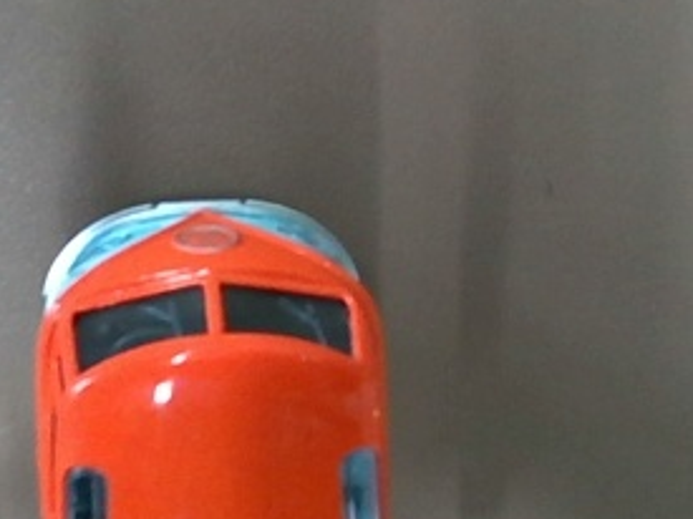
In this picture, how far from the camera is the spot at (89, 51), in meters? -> 0.153 meters
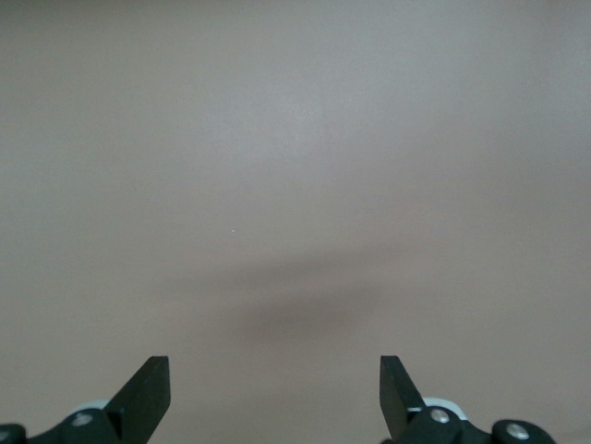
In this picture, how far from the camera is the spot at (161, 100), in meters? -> 0.550 meters
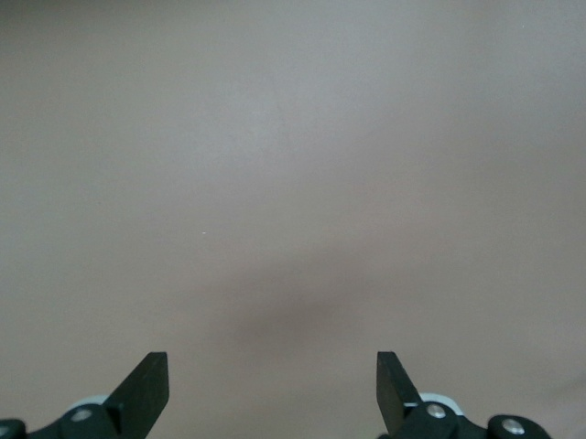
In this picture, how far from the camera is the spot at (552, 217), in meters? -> 0.603 meters
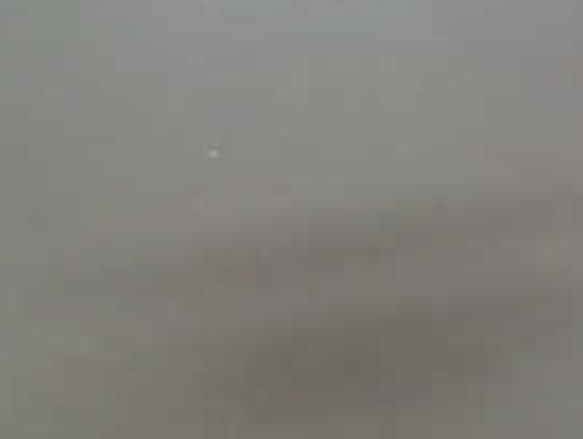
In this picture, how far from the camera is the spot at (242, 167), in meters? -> 0.592 meters
